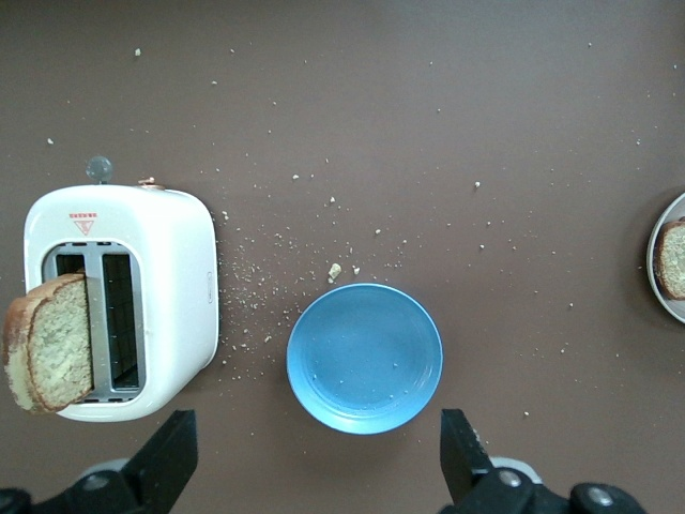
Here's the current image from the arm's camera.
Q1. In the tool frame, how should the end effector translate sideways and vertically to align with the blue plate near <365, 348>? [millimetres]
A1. right: 35 mm, down: 84 mm

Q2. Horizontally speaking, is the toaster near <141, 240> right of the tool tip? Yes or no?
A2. no

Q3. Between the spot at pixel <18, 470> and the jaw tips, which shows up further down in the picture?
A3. the spot at pixel <18, 470>

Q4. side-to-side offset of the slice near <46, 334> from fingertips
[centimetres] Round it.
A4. left: 23 cm

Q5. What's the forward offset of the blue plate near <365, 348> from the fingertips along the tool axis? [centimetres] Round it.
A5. ~37 cm

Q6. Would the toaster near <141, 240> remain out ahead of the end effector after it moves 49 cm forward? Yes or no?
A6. no

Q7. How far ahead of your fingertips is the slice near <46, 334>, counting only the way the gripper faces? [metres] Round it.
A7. ~0.16 m

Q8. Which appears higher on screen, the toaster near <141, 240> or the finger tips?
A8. the toaster near <141, 240>

